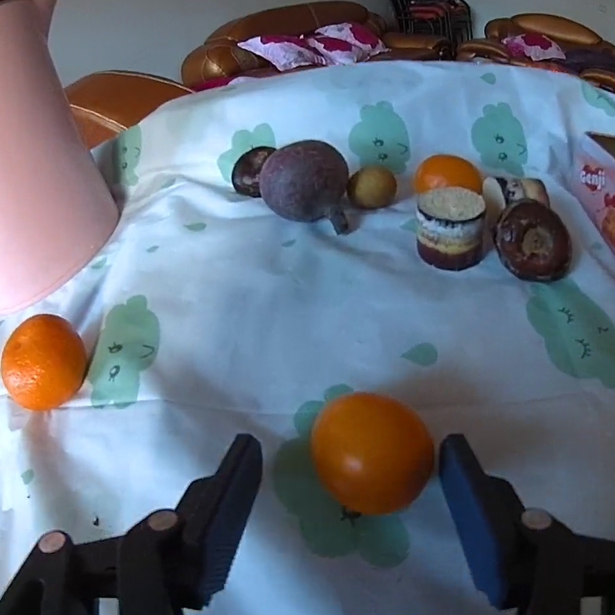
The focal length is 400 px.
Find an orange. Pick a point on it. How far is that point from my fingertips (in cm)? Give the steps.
Where the fingertips would meet: pixel (347, 446), depth ≈ 13.1 cm
Orange: pixel (372, 450), depth ≈ 10.3 cm
Forward = object depth − fingertip depth = 10.3 − 13.1 = -2.8 cm
Right of the fingertips ≈ 0.7 cm
Down from the fingertips ≈ -0.6 cm
Distance = √(forward² + right² + down²) = √((-2.8)² + 0.7² + (-0.6)²) = 2.9 cm
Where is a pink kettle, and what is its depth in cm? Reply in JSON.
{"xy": [30, 193], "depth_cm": 17.8}
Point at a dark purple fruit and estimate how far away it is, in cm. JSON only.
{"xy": [303, 179], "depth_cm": 19.4}
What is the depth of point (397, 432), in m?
0.106
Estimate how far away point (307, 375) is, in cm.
15.4
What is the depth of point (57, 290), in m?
0.216
